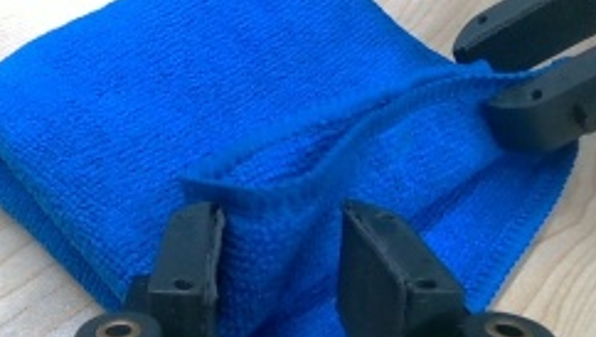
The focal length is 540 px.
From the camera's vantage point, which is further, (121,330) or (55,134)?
(55,134)

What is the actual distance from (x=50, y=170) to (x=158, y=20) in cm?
6.5

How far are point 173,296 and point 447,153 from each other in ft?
0.342

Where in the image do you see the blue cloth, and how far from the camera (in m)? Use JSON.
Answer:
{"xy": [232, 156], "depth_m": 0.125}

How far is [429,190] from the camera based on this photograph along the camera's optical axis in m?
0.142

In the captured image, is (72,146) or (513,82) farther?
(513,82)

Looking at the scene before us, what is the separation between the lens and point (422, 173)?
0.144 meters

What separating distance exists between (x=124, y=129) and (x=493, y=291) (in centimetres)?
10.5

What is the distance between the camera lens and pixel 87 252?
4.05 inches

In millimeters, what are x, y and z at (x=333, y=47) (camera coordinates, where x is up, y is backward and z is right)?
(40, -186, 11)

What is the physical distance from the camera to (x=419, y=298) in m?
0.073

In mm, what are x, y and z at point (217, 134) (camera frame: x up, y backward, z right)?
(10, -151, -23)

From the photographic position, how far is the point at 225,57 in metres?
0.168

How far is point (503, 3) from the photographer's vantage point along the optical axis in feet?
0.601

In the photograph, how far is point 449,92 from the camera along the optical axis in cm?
16.2

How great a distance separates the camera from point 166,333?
0.069 meters

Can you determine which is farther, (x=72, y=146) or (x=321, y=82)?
(x=321, y=82)

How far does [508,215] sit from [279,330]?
0.089 metres
